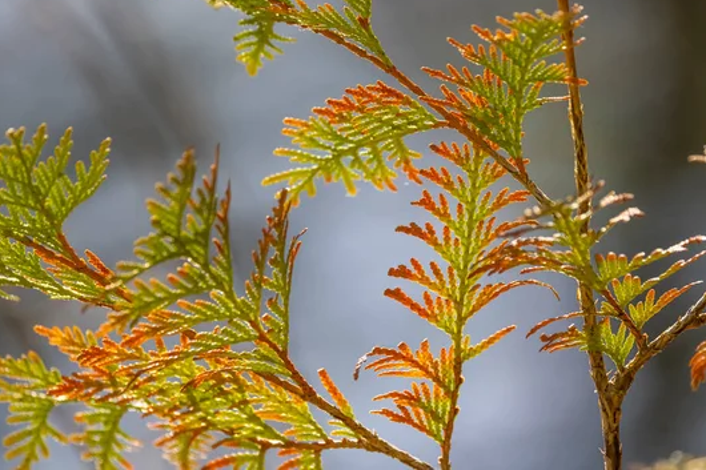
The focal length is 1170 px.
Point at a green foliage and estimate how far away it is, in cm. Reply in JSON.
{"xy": [354, 140], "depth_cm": 27.4}
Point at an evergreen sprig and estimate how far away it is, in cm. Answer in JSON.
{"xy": [449, 289], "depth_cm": 28.1}
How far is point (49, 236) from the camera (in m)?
0.27
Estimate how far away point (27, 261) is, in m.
0.28
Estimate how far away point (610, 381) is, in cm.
27.9
